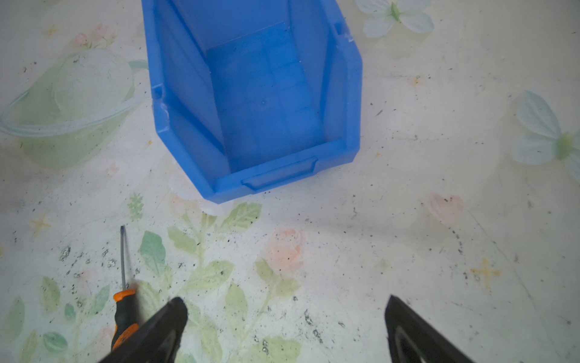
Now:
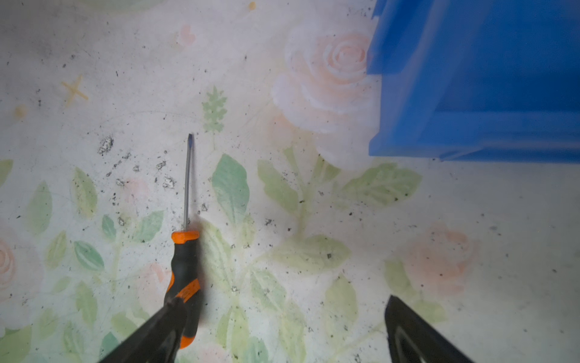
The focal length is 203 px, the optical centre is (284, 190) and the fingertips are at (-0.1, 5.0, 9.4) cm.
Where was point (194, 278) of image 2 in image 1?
[133, 323]
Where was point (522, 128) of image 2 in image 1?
[257, 172]
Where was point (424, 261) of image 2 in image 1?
[277, 254]
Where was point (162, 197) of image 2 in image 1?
[107, 275]
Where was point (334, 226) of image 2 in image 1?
[220, 252]
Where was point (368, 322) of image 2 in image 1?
[255, 308]
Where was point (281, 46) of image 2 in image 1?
[170, 158]
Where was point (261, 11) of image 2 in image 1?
[155, 143]
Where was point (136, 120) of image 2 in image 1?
[86, 229]
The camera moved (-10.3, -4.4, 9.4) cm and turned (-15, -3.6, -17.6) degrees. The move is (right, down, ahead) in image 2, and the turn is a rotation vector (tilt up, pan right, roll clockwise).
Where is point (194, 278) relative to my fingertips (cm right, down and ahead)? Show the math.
In image 1: (133, 323)
Lens distortion: small, but non-square pixels can throw off triangulation
Depth: about 15.5 cm
Right of the camera: about -6.9 cm
Down from the camera: about 6.2 cm
From the fingertips = (right, down, depth) - fingertips = (-6.9, 6.2, 15.5) - (-0.1, 5.0, 9.4) = (-6.8, 1.2, 6.1) cm
Between the fingers? no
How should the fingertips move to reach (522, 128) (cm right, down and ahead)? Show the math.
In image 1: (257, 172)
Lens distortion: small
Without the rotation = (257, 172) rotated by (15, 3.6, 17.6) degrees = (284, 111)
Shift in x = 284 - 522 = -238 px
Pixels from centre = 284 - 284 = 0 px
Depth = (focal length * move right - pixels from centre * move ahead) / shift = (203 * (-10.3) - 0 * 9.4) / (-238) = (-2090.9 - 0) / (-238) = -2090.9 / (-238) = 8.8 cm
Right of the camera = (x - centre x) * depth / focal length = (522 - 284) * 8.8 / 203 = 10.3 cm
Down from the camera = (y - centre y) * depth / focal length = (128 - 190) * 8.8 / 203 = -2.7 cm
From the fingertips = (right, down, depth) - fingertips = (10.3, -2.7, 8.8) - (-0.1, 5.0, 9.4) = (10.4, -7.7, -0.6) cm
Between the fingers? no
